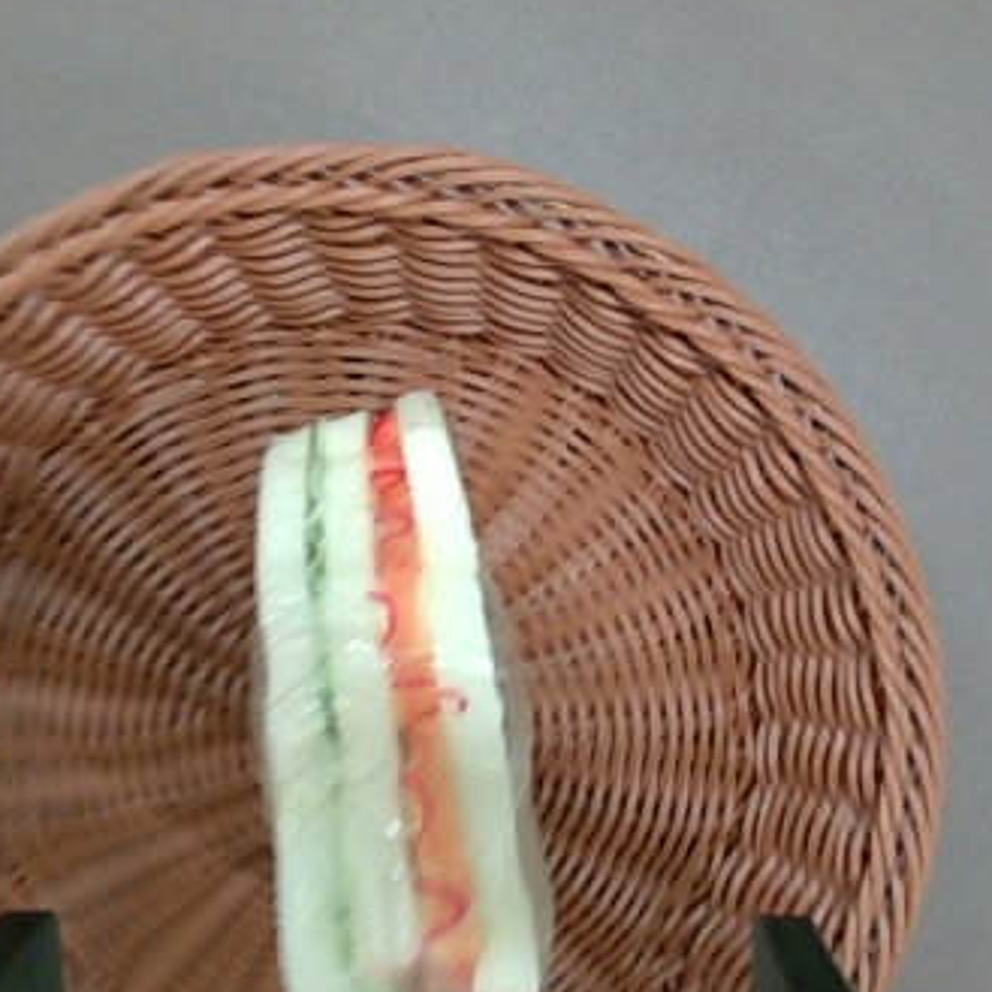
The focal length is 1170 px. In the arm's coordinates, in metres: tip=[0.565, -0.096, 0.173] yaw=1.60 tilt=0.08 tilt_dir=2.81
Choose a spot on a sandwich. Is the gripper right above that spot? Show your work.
Sandwich: pixel (390, 752)
Where the gripper would land: (430, 790)
Gap right in the picture ≈ -0.008 m
Gap up in the picture ≈ 0.006 m
Picture right, in the arm's axes = (cos(yaw), sin(yaw)) = (cos(1.60), sin(1.60)) = (-0.029, 1.000)
Picture up, in the arm's axes = (-sin(yaw), cos(yaw)) = (-1.000, -0.029)
Move = gap right × picture right + gap up × picture up = -0.008 × (-0.029, 1.000) + 0.006 × (-1.000, -0.029) = (-0.006, -0.008) m
Goal = tip + move = (0.565, -0.096) + (-0.006, -0.008) = (0.559, -0.104) m
Distance to move = √((-0.006)² + (-0.008)²) = 0.010 m
Lined up (within 0.02 m)? 0.010 < 0.02, so yes
